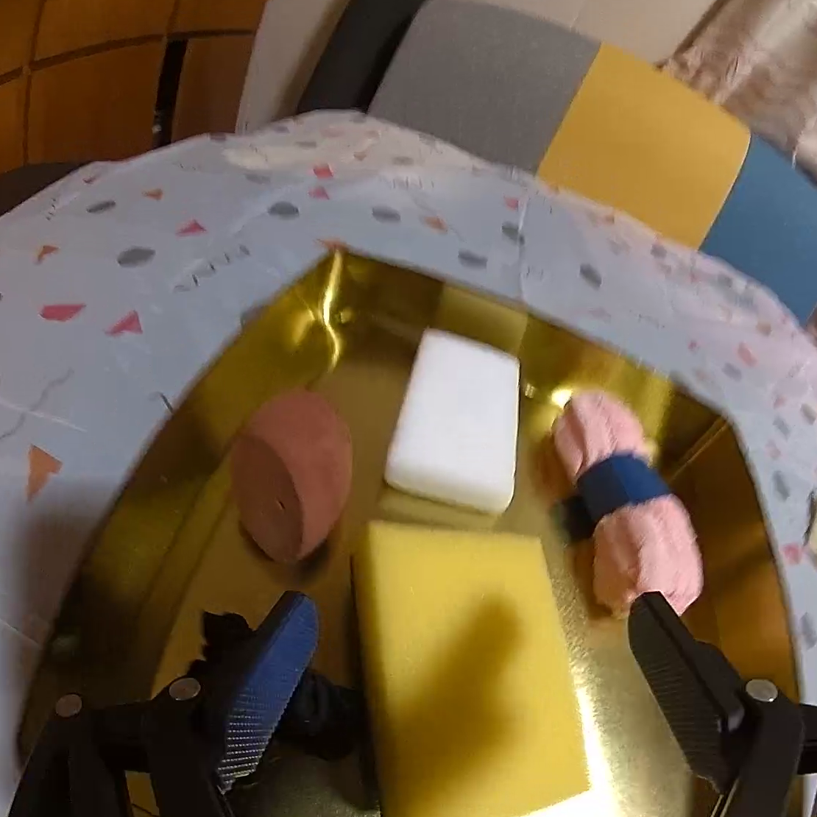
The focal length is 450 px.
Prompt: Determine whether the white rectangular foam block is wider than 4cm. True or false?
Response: true

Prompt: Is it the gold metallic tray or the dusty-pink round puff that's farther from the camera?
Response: The gold metallic tray is the farther one.

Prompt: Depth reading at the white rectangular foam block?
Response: I'd say 20.6cm.

